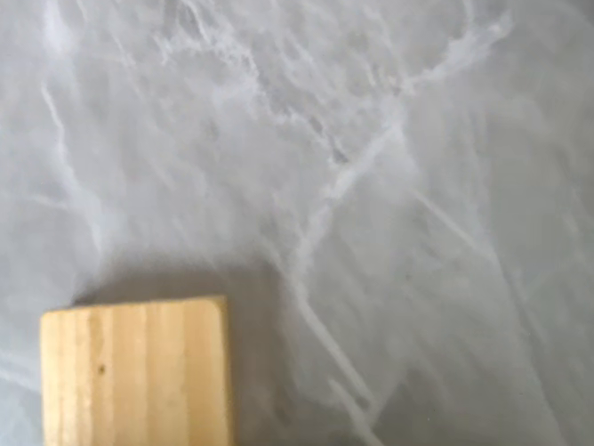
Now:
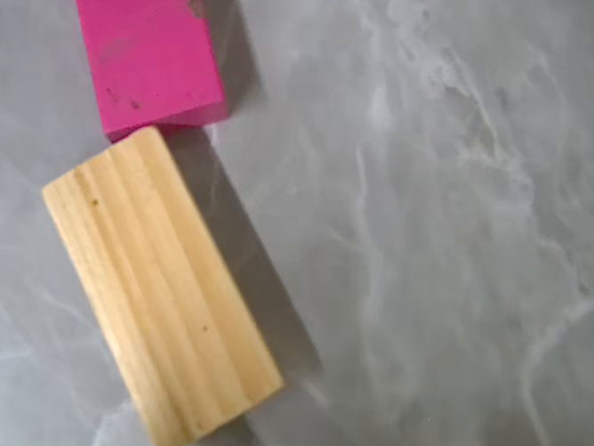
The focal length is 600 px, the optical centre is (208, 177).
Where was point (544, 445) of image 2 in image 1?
[340, 360]
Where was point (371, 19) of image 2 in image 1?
out of view
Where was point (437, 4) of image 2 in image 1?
out of view
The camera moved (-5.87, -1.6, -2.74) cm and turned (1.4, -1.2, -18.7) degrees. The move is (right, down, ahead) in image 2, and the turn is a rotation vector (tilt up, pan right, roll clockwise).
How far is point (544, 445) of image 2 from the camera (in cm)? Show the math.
Same point in image 1: (340, 360)
Lens distortion: small, but non-square pixels can throw off triangulation
Depth by eye: about 12.9 cm
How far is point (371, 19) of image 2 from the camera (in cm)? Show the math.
Same point in image 1: out of view, so can't triangulate
Depth by eye: about 14.9 cm
